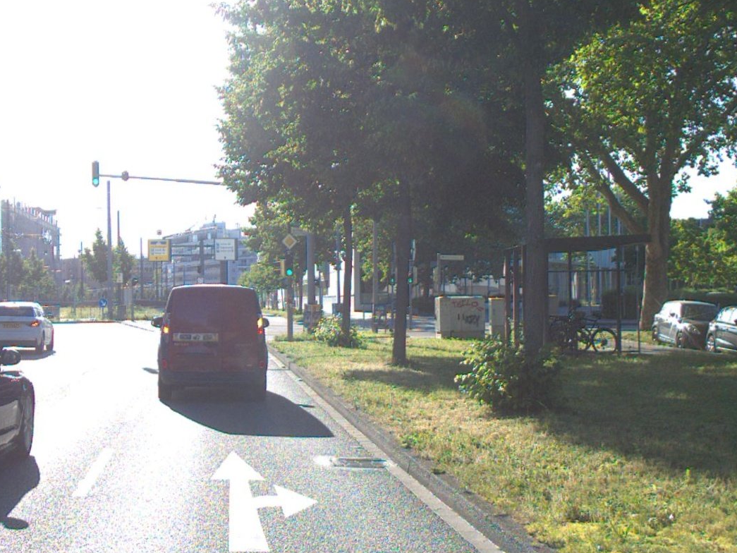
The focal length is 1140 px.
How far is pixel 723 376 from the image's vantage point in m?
19.3

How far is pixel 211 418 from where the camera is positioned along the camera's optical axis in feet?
51.9

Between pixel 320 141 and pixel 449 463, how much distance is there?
14942 millimetres

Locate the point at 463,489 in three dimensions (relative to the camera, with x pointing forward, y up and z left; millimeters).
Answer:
(9292, -1645, -756)

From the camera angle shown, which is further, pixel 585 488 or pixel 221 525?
pixel 585 488

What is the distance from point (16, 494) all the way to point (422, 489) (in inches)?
140

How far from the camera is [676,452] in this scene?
10.7 metres

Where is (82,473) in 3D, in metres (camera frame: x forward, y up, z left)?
(10.53, -1.77, 2.70)

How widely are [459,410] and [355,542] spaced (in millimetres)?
7537

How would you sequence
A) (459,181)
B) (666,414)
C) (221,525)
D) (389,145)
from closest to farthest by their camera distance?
(221,525) < (666,414) < (389,145) < (459,181)

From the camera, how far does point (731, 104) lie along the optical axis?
102 ft

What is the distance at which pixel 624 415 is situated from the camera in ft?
46.8

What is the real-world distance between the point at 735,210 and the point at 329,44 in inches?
2490

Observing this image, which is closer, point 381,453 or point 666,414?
point 381,453

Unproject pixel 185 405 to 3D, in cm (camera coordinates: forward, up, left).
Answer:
(1782, -195, 288)

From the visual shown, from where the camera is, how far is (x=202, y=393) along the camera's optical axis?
701 inches

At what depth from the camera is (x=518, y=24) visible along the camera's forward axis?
14366 millimetres

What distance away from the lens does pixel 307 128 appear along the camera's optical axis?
76.8 feet

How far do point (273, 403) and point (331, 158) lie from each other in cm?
967

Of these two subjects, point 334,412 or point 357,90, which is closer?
point 334,412

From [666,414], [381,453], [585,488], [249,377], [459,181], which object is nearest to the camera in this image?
[585,488]

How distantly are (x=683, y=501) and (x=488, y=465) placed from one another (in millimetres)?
2313

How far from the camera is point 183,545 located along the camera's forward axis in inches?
296
